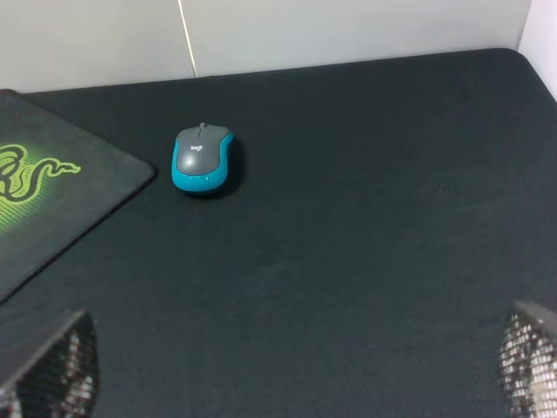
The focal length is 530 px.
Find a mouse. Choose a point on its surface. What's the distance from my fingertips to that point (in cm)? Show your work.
Where the fingertips would meet: pixel (291, 342), depth ≈ 12.0 cm
Mouse: pixel (202, 147), depth ≈ 50.1 cm
Forward = object depth - fingertip depth = 50.1 - 12.0 = 38.1 cm
Right of the fingertips ≈ -7.6 cm
Down from the fingertips ≈ -8.9 cm
Total distance = sqrt(forward^2 + right^2 + down^2) = sqrt(38.1^2 + (-7.6)^2 + (-8.9)^2) = 39.9 cm
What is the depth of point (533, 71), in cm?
60.5
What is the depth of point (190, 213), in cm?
49.3
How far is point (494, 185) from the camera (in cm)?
48.8
